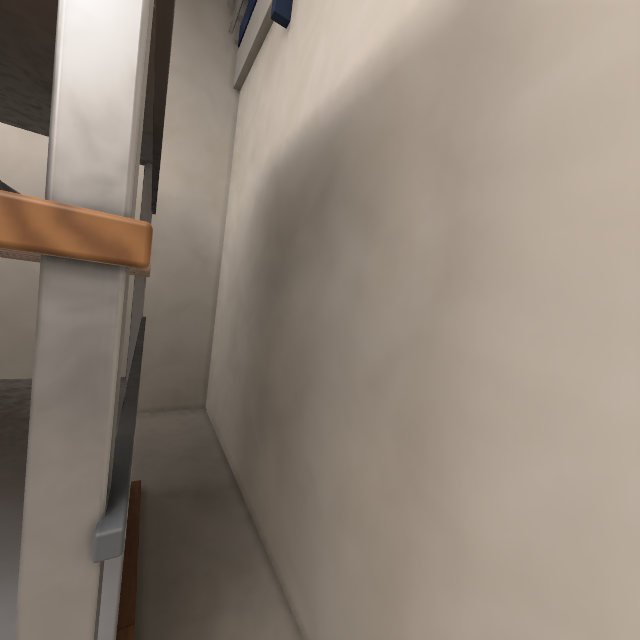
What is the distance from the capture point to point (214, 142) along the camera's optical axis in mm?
2562

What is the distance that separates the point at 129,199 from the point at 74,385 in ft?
0.474

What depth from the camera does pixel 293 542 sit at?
3.697ft

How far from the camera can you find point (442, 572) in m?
0.592

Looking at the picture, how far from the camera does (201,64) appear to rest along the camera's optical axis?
2.441 meters

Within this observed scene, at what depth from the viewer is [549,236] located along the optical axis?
0.479 meters

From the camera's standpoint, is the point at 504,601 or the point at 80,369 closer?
the point at 80,369

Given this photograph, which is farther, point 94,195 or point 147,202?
point 147,202

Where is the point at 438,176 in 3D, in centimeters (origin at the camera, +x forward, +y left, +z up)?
(67.9, -27.8, 33.7)

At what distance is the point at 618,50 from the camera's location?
423 millimetres

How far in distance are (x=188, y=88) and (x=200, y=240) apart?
4.040 ft

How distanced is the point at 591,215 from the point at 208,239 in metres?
2.682

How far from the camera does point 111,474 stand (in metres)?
0.265

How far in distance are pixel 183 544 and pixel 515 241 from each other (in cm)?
170.8

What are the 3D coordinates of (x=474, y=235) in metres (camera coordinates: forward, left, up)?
(0.591, -0.315, 0.173)

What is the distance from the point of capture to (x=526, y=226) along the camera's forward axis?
510 mm

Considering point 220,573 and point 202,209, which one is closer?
point 220,573

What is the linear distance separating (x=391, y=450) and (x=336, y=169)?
0.960m

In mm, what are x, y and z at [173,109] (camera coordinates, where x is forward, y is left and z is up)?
(2381, 1205, 1731)

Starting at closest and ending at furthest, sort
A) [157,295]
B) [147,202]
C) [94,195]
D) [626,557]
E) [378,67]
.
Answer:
[94,195], [626,557], [378,67], [147,202], [157,295]

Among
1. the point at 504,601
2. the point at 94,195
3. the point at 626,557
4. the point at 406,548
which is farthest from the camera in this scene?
the point at 406,548

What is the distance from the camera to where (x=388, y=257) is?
2.627ft

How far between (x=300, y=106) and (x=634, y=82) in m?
1.338
